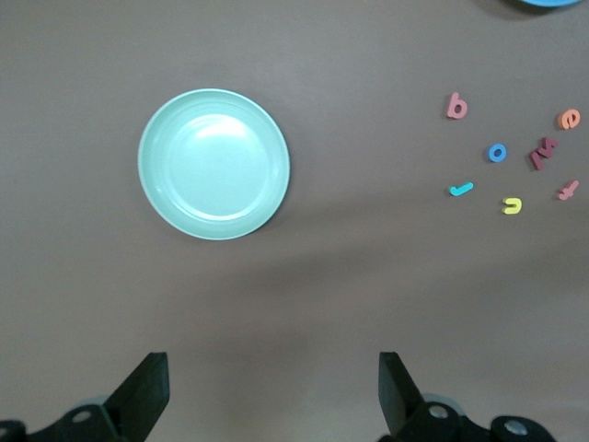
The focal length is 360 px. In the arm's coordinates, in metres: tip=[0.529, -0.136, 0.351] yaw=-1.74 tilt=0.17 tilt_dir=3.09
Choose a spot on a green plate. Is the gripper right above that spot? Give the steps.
Green plate: at (213, 161)
Going straight down, the gripper lands at: (284, 204)
Offset right in the image: about -0.095 m
Offset up in the image: about 0.062 m
Image right, in the arm's axes = (cos(yaw), sin(yaw)) = (cos(-1.74), sin(-1.74)) = (-0.168, -0.986)
Image up, in the arm's axes = (-sin(yaw), cos(yaw)) = (0.986, -0.168)
Move = offset right * image right + offset up * image up = -0.095 * (-0.168, -0.986) + 0.062 * (0.986, -0.168) = (0.077, 0.083) m
Goal = tip + move = (0.529, -0.136) + (0.077, 0.083) = (0.606, -0.053) m
Length of the move = sqrt(0.077^2 + 0.083^2) = 0.113 m
Lined up (within 0.02 m)? 0.113 >= 0.02, so no
